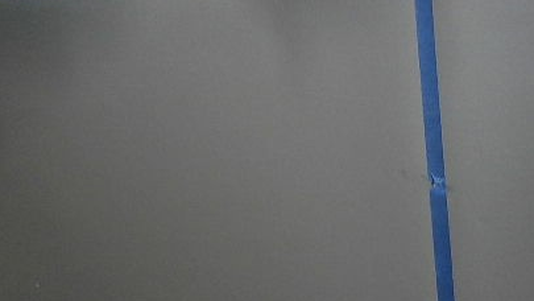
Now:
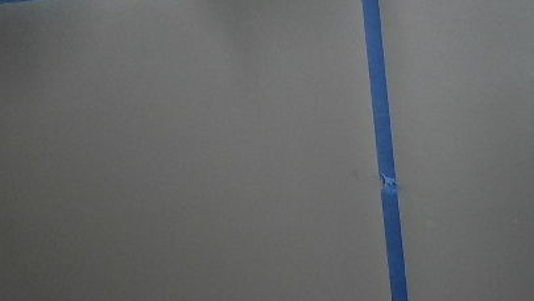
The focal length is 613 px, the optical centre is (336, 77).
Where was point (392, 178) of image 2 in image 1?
[441, 179]
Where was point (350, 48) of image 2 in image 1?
[400, 43]
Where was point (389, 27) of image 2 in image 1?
[442, 22]
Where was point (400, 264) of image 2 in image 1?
[447, 267]
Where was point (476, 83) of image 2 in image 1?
[531, 82]
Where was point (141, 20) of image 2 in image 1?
[188, 11]
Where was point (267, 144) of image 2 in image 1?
[313, 141]
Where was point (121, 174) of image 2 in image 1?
[166, 168]
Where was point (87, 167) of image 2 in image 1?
[131, 159]
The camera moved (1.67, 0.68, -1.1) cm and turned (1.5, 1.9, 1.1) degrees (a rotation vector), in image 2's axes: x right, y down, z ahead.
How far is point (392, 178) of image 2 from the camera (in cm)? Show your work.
Same point in image 1: (441, 179)
Lens distortion: small
With the camera's turn undone = (441, 179) rotated by (-1.5, -1.9, -1.1) degrees = (423, 193)
Shift in x = 423 - 392 = 31 px
Pixels from centre = 423 - 336 = 87 px
Depth = (focal length * move right - pixels from centre * move ahead) / shift = (613 * 1.67 - 87 * (-1.1)) / 31 = (1023.71 - (-95.7)) / 31 = 1119.41 / 31 = 36.1 cm
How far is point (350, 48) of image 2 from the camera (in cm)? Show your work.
Same point in image 1: (400, 43)
Lens distortion: small
With the camera's turn undone = (400, 43) rotated by (-1.5, -1.9, -1.1) degrees = (379, 58)
Shift in x = 379 - 350 = 29 px
Pixels from centre = 379 - 336 = 43 px
Depth = (focal length * move right - pixels from centre * move ahead) / shift = (613 * 1.67 - 43 * (-1.1)) / 29 = (1023.71 - (-47.3)) / 29 = 1071.01 / 29 = 36.9 cm
